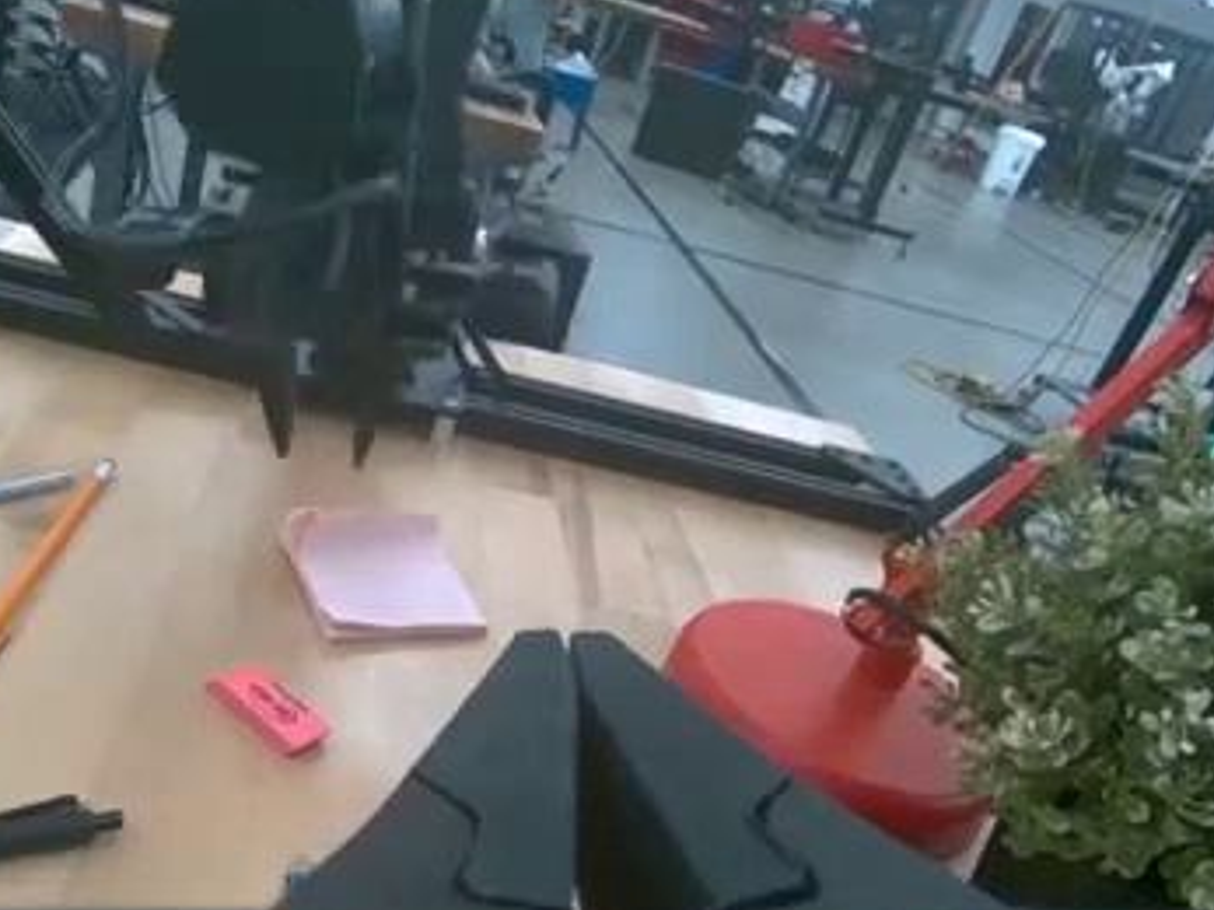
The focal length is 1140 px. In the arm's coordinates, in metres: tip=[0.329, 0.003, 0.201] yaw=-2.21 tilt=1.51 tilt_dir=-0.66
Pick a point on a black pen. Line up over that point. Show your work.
Black pen: at (57, 824)
Where the gripper would land: below the image
Error right in the image ≈ -0.085 m
Error up in the image ≈ 0.183 m
Image right, in the arm's axes = (cos(yaw), sin(yaw)) = (cos(-2.21), sin(-2.21)) = (-0.597, -0.803)
Image up, in the arm's axes = (-sin(yaw), cos(yaw)) = (0.803, -0.597)
Move = error right × image right + error up × image up = -0.085 × (-0.597, -0.803) + 0.183 × (0.803, -0.597) = (0.198, -0.041) m
New position = tip + move = (0.329, 0.003) + (0.198, -0.041) = (0.527, -0.038) m
Length of the move = √(0.198² + (-0.041)²) = 0.202 m
Already lined up (within 0.02 m)? 0.202 ≥ 0.02, so no
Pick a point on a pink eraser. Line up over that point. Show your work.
Pink eraser: at (292, 726)
Where the gripper would land: below the image
Error right in the image ≈ -0.023 m
Error up in the image ≈ 0.255 m
Image right, in the arm's axes = (cos(yaw), sin(yaw)) = (cos(-2.21), sin(-2.21)) = (-0.597, -0.803)
Image up, in the arm's axes = (-sin(yaw), cos(yaw)) = (0.803, -0.597)
Move = error right × image right + error up × image up = -0.023 × (-0.597, -0.803) + 0.255 × (0.803, -0.597) = (0.218, -0.134) m
New position = tip + move = (0.329, 0.003) + (0.218, -0.134) = (0.547, -0.131) m
Length of the move = √(0.218² + (-0.134)²) = 0.256 m
Already lined up (within 0.02 m)? 0.256 ≥ 0.02, so no
